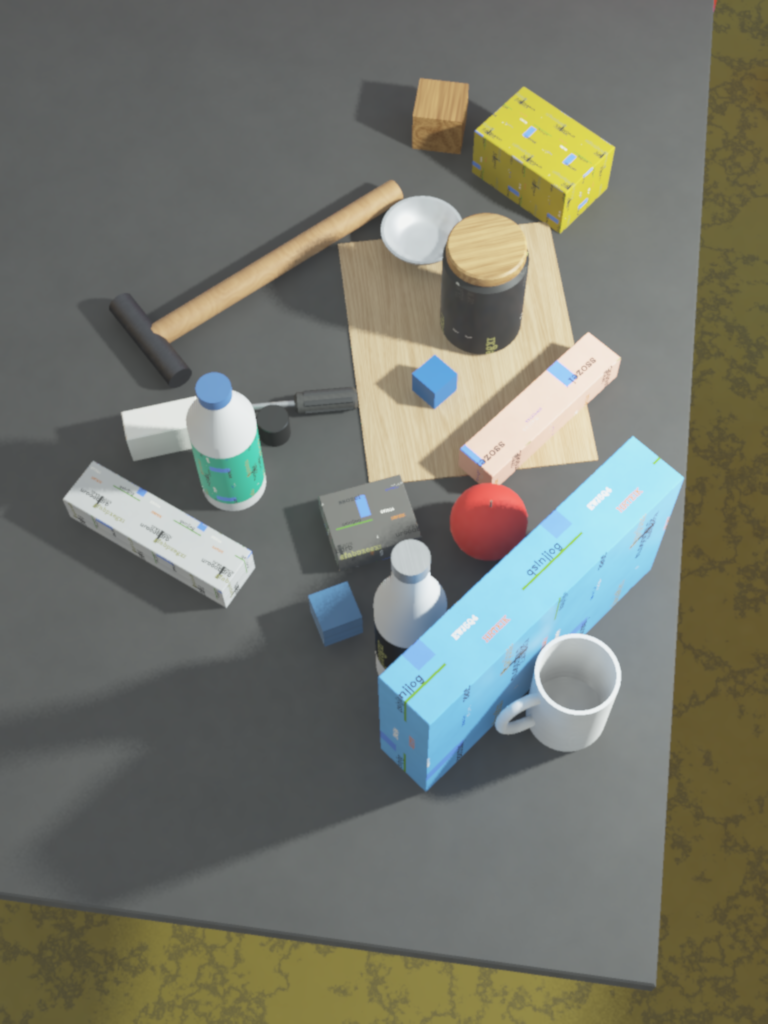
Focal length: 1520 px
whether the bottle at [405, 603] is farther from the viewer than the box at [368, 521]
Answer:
no
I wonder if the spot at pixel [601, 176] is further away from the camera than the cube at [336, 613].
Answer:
yes
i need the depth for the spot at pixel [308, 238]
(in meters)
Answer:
1.54
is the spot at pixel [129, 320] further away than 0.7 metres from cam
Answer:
yes
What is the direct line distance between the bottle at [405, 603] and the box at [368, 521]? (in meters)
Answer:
0.21
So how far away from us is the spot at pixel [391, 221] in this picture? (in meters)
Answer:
1.56
